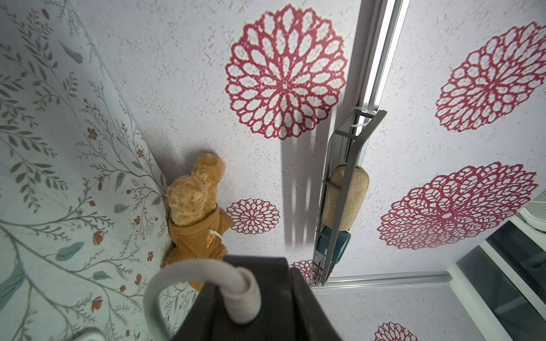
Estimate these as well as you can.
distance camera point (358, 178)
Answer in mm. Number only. 308
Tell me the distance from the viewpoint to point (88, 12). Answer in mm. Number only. 256
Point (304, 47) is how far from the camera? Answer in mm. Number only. 303
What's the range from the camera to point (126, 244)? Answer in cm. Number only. 28.2
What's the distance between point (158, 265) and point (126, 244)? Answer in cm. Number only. 9.1
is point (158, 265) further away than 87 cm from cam nope
